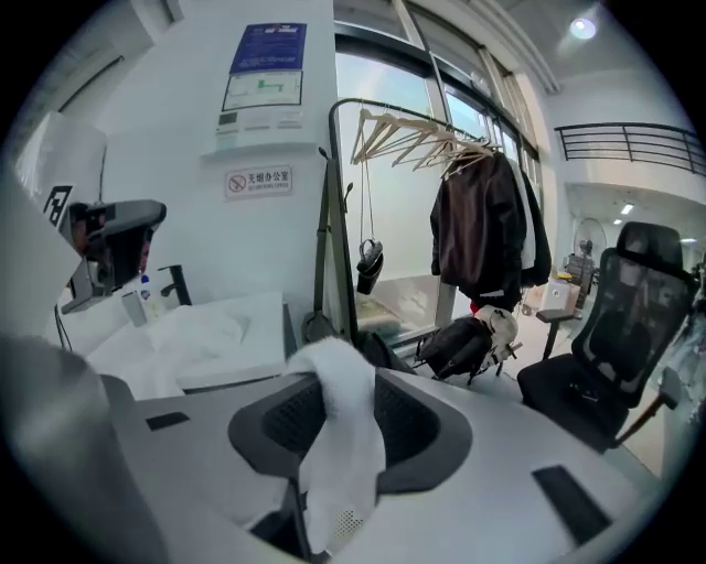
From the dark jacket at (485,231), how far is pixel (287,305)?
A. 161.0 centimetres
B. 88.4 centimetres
B.
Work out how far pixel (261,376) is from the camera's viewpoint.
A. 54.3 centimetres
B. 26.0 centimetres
B.
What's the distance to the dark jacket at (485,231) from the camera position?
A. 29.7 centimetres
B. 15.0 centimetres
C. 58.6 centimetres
C.
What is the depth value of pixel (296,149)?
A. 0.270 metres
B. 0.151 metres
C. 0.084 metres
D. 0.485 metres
D.
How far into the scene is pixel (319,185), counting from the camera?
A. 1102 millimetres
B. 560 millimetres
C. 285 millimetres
B.
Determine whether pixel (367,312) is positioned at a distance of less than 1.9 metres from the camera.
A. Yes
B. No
A.
